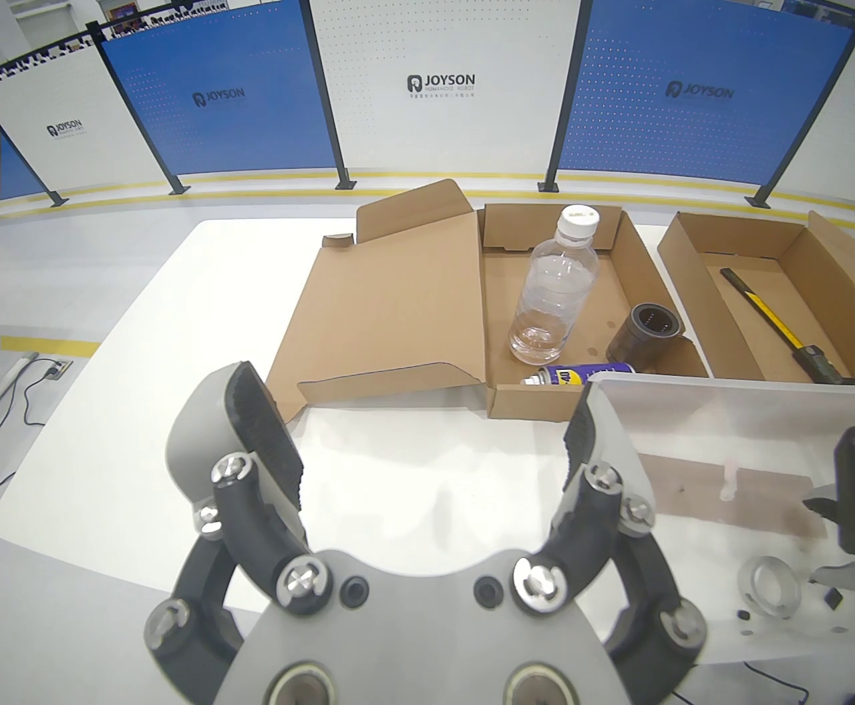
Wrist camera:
**Question:** I'm wondering how far the bottle located at <565, 265> is from the spray can located at <553, 373>. (Unit: inches) No need to be exact.
**Answer:** The distance of the spray can located at <553, 373> from the bottle located at <565, 265> is about 4 inches.

**Question:** Would the bottle located at <565, 265> go between two walls 0.92 inches apart? True or false?
**Answer:** False.

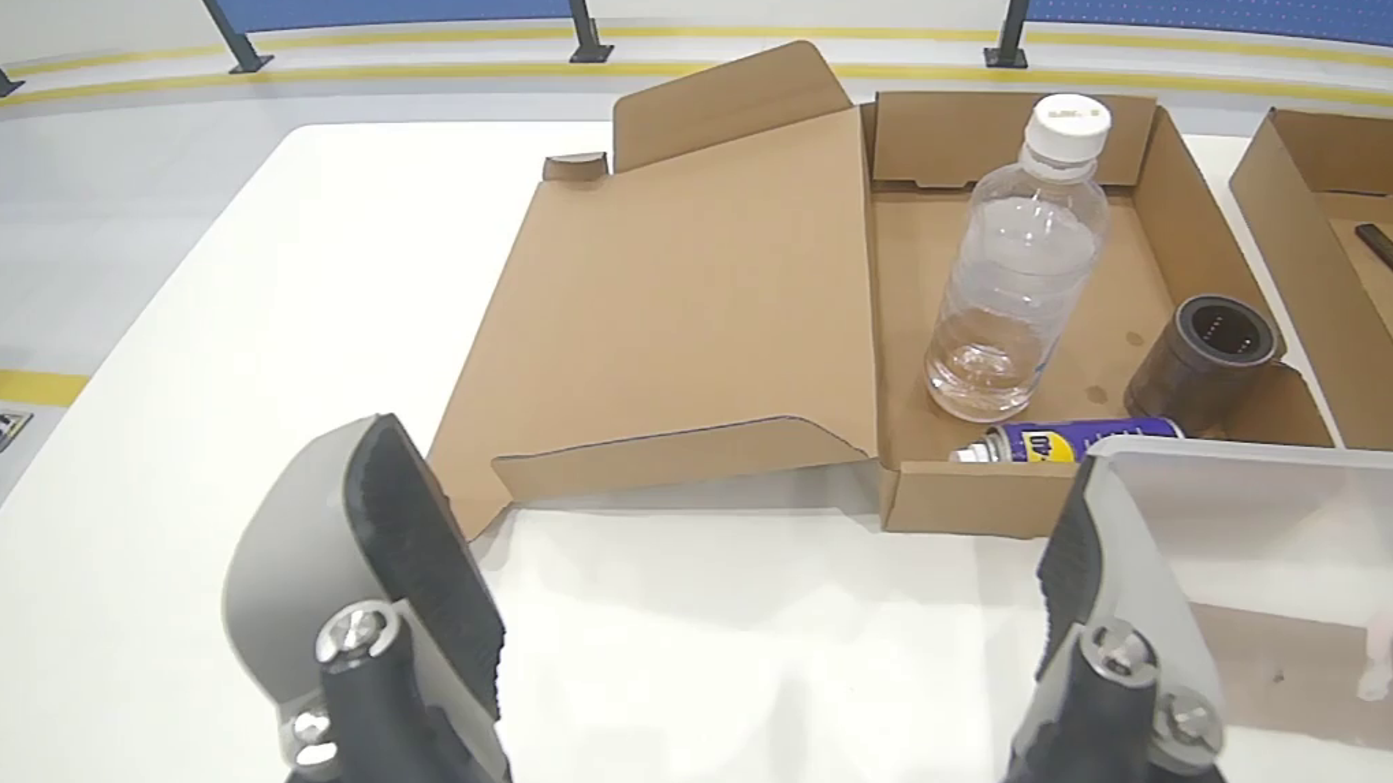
**Question:** I'm wondering how far the dark cylinder sleeve located at <1217, 343> is from the cardboard box located at <700, 308>. (Unit: inches) No need to be exact.
**Answer:** The distance of the cardboard box located at <700, 308> from the dark cylinder sleeve located at <1217, 343> is about 11 inches.

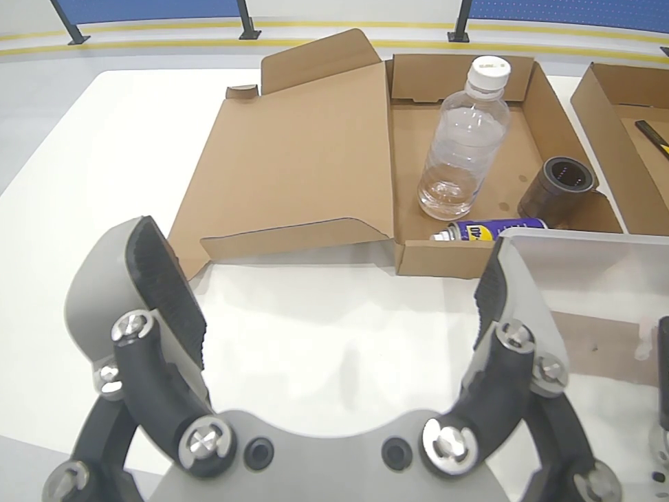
**Question:** I'm wondering how far the bottle located at <476, 117> is from the spray can located at <485, 230>. (Unit: inches) No need to be exact.
**Answer:** The distance of the spray can located at <485, 230> from the bottle located at <476, 117> is about 5 inches.

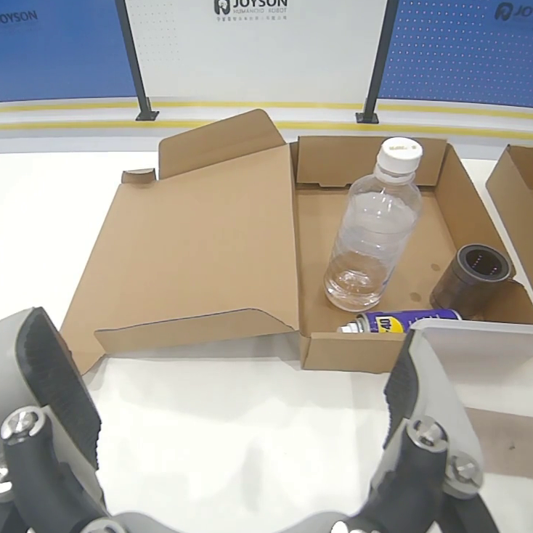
**Question:** I'm wondering how far the spray can located at <372, 320> is from the dark cylinder sleeve located at <466, 285>. (Unit: inches) No need to be exact.
**Answer:** The distance of the dark cylinder sleeve located at <466, 285> from the spray can located at <372, 320> is about 4 inches.

